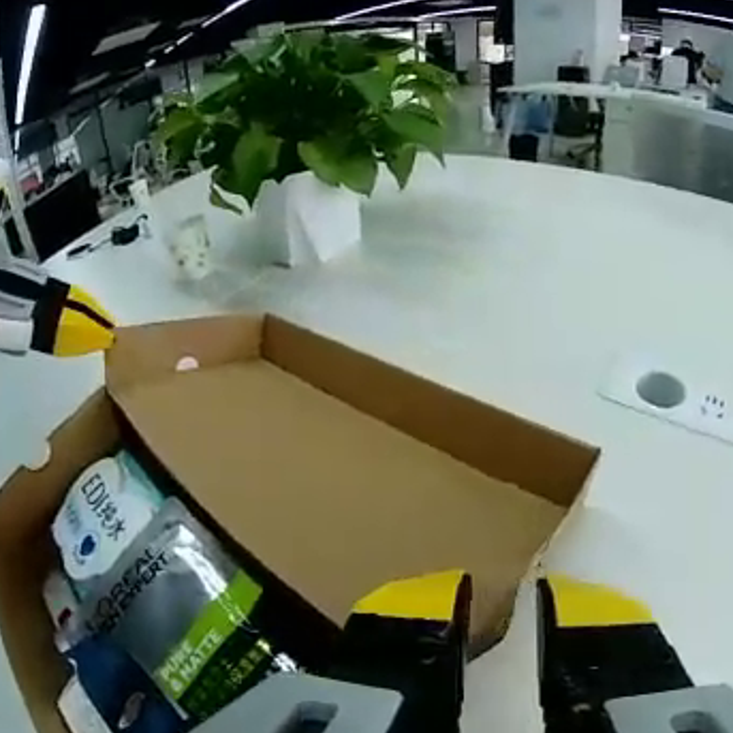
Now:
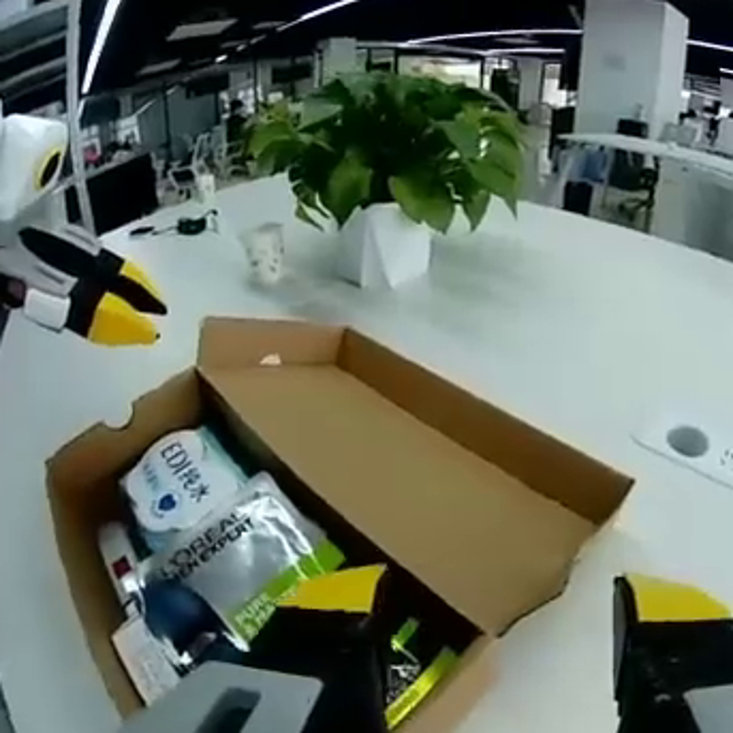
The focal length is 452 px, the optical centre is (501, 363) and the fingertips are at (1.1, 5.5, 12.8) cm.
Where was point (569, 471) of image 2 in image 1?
[525, 447]
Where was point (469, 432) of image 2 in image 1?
[409, 416]
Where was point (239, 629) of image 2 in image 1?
[166, 685]
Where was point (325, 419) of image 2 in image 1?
[241, 424]
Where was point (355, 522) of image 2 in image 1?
[251, 548]
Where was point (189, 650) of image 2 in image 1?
[125, 714]
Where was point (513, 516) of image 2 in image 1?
[466, 507]
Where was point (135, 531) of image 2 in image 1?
[69, 580]
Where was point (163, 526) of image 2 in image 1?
[85, 573]
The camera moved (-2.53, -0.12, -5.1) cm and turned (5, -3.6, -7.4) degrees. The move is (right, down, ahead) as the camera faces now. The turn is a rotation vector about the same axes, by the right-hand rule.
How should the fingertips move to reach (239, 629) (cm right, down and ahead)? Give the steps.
Same point in image 1: (166, 685)
Lens distortion: too large to triangulate
Estimated depth ≈ 16.1 cm
Right of the camera ≈ -12.5 cm
Down from the camera ≈ 12.7 cm
From the fingertips = (right, down, depth) - fingertips = (-12.5, 12.7, 16.1) - (1.1, 5.5, 12.8) = (-13.6, 7.2, 3.3) cm
Would the fingertips close on that exact spot? no
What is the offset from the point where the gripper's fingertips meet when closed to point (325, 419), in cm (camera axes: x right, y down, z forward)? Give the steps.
Same point in image 1: (241, 424)
Lens distortion: too large to triangulate
Estimated depth ≈ 30.3 cm
Right of the camera ≈ -12.5 cm
Down from the camera ≈ 4.0 cm
From the fingertips = (right, down, depth) - fingertips = (-12.5, 4.0, 30.3) - (1.1, 5.5, 12.8) = (-13.6, -1.5, 17.5) cm
Would the fingertips close on that exact spot? no
